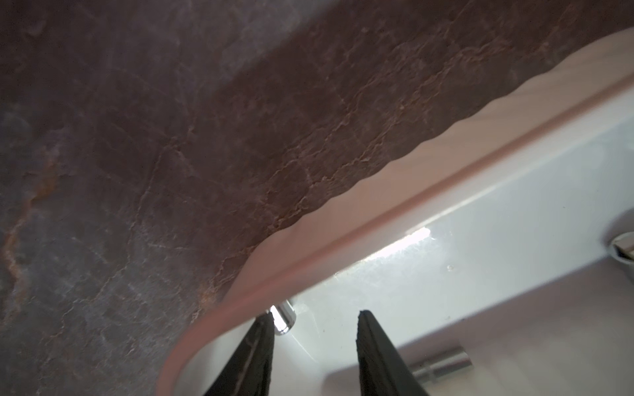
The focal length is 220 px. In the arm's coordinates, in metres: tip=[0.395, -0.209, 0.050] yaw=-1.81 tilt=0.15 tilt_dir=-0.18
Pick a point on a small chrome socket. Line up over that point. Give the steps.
Small chrome socket: at (284, 316)
Going straight down, the gripper lands at: (315, 269)
Gap right in the image ≈ -0.017 m
Gap up in the image ≈ -0.020 m
Image right, in the arm's axes = (cos(yaw), sin(yaw)) = (cos(-1.81), sin(-1.81)) = (-0.237, -0.972)
Image up, in the arm's axes = (-sin(yaw), cos(yaw)) = (0.972, -0.237)
Move = gap right × image right + gap up × image up = -0.017 × (-0.237, -0.972) + (-0.020) × (0.972, -0.237) = (-0.015, 0.021) m
Goal = tip + move = (0.395, -0.209) + (-0.015, 0.021) = (0.380, -0.188) m
Distance to move = √((-0.015)² + 0.021²) = 0.026 m
Lined up before the move (within 0.02 m)? 0.026 ≥ 0.02, so no
